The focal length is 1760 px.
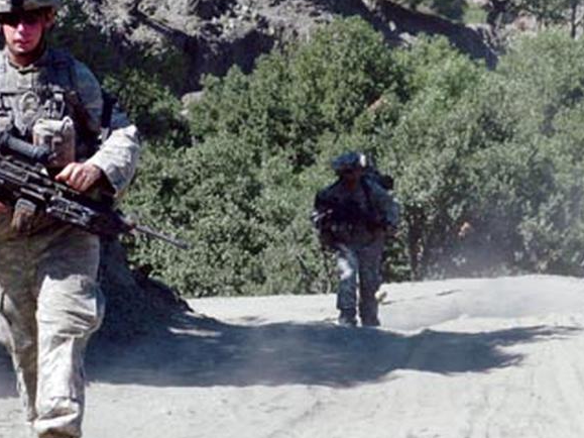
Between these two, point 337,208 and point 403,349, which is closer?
point 403,349

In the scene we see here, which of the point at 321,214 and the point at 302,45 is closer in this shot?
the point at 321,214

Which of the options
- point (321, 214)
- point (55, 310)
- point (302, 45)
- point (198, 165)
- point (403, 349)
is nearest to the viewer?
point (55, 310)

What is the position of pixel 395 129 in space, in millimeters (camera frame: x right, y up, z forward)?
(2126, 1828, 35960)

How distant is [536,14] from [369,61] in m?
29.0

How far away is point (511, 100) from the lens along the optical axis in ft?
130

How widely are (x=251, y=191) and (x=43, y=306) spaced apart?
25.4 m

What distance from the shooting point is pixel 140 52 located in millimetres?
28834

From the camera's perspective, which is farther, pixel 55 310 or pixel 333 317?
pixel 333 317

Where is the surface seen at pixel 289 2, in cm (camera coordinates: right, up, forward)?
(-7, 716, 5823)

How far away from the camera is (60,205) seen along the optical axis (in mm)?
7063

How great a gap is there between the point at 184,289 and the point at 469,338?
15.7 metres

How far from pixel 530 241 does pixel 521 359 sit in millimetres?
22733

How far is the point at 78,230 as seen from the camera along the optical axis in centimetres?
726

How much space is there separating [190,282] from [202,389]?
1828cm

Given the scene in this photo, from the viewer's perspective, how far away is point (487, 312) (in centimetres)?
1962

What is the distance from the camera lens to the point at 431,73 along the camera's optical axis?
4234 centimetres

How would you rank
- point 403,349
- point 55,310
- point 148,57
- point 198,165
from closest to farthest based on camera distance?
point 55,310, point 403,349, point 148,57, point 198,165

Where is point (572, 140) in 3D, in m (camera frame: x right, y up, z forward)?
(6.09, 1.70, 38.02)

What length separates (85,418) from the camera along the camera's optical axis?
379 inches

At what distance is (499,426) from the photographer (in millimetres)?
9205

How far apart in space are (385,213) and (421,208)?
16891 mm

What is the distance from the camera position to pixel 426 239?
33806mm
